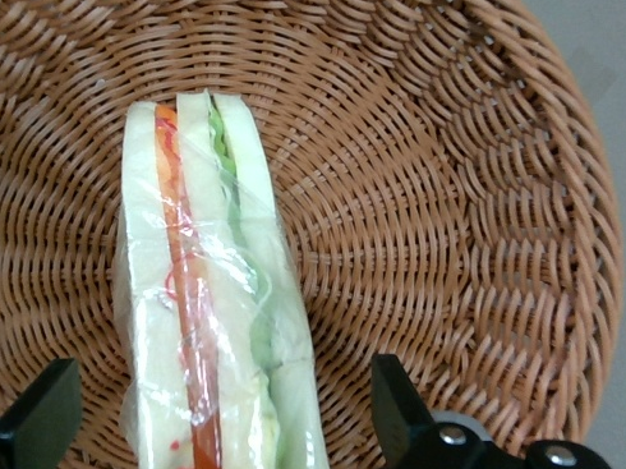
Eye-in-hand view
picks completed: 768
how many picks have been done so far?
768 picks

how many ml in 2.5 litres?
2.5 litres is 2500 millilitres.

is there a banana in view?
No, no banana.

Which do the jaws come closer to, the sandwich located at (x=211, y=304) or the basket located at (x=447, y=124)?
It would be the sandwich.

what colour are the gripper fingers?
The gripper fingers are black.

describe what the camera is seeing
A plastic-wrapped sandwich lies in a round brown wicker basket, with two black gripper fingers at the bottom of the view.

